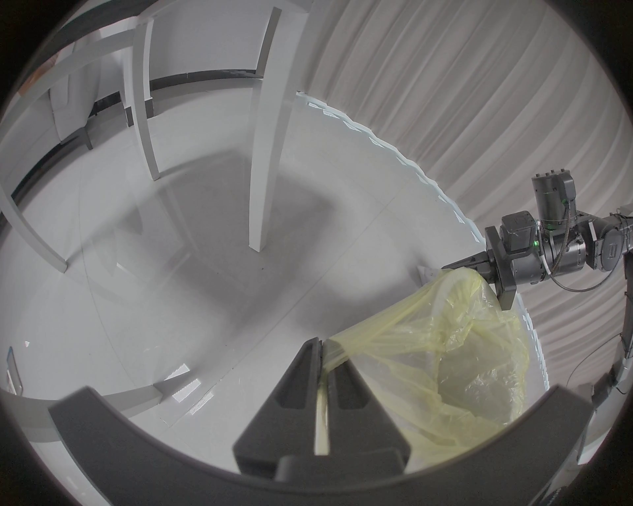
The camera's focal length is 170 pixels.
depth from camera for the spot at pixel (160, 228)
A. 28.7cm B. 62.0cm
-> A.
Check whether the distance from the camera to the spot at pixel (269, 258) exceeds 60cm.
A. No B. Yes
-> A.
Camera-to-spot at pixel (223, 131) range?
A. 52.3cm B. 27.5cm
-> A.
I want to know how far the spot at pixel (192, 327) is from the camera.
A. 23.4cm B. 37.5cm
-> A.
